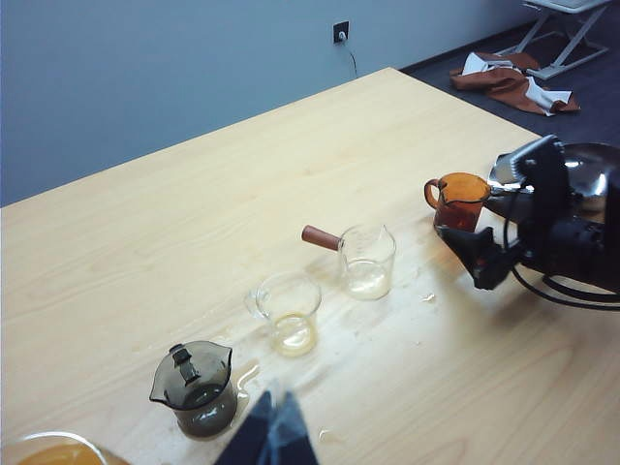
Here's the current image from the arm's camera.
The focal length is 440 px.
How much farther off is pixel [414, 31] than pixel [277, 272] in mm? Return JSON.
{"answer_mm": 2115}

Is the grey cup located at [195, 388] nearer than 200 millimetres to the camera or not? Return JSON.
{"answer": false}

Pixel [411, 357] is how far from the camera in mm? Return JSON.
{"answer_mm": 421}

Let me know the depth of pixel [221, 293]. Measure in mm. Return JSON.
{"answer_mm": 485}

